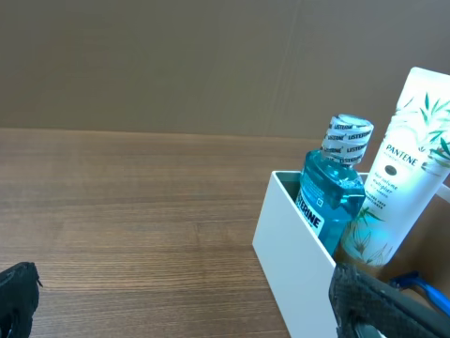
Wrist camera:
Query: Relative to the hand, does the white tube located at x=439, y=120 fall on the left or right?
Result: right
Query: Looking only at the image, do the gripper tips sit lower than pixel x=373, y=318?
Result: no
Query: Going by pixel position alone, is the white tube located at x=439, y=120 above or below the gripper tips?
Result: above
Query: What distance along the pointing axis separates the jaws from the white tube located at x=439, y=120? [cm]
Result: 16.5
